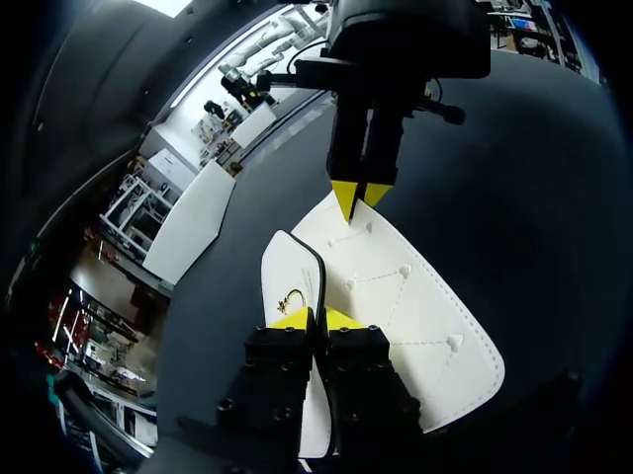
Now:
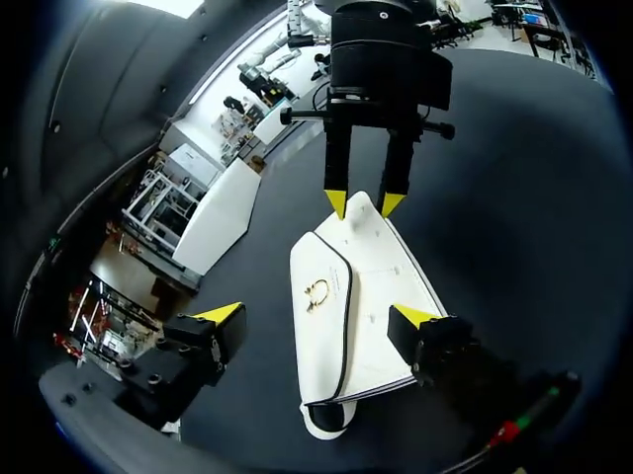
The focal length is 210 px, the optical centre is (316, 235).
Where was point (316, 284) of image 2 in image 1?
[289, 297]
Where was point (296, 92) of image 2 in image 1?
[276, 97]
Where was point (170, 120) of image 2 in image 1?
[151, 124]
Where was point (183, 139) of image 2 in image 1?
[163, 144]
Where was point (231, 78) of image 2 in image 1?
[213, 82]
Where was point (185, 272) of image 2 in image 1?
[163, 281]
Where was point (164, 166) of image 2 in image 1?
[143, 171]
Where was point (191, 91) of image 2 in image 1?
[173, 94]
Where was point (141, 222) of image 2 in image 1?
[119, 229]
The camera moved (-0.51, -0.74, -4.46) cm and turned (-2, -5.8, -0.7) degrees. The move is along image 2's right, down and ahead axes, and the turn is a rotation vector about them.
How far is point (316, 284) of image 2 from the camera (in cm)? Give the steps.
Match in image 1: (289, 297)
Lens distortion: small
Without the rotation = (289, 297) rotated by (2, 5.8, 0.7) degrees = (310, 288)
Parallax in x = 310 - 316 = -6 px, too small to triangulate
Depth by eye ≈ 21.1 cm
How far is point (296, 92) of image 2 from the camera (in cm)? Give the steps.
Match in image 1: (276, 97)
Lens distortion: too large to triangulate
Depth by eye ≈ 399.5 cm
